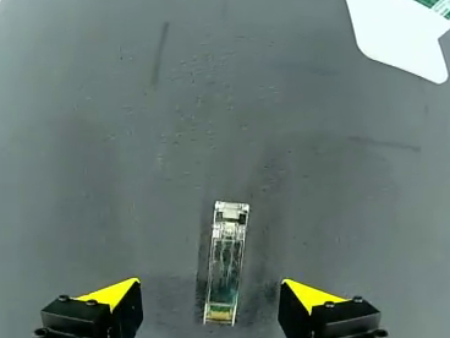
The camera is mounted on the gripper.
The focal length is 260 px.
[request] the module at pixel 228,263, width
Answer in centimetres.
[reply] 1.6 cm.
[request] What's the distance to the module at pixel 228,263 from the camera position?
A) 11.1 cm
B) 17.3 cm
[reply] A
